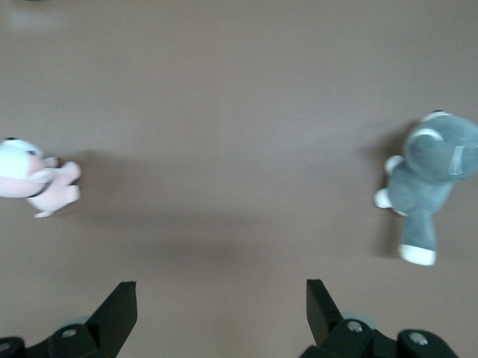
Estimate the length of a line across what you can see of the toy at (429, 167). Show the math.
True size ≈ 21.1 cm
Endpoints: (402, 229), (454, 115)
Apparent size = sqrt((454 - 402)^2 + (229 - 115)^2) = 125 px
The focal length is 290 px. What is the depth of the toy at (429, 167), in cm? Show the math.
Distance = focal length * true size / apparent size = 290 * 21.1 / 125 = 49.0 cm
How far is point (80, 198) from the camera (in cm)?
68.0
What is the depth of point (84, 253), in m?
0.686
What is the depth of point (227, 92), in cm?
63.1
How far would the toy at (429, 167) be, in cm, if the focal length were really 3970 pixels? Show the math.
Distance = focal length * true size / apparent size = 3970 * 21.1 / 125 = 670.1 cm
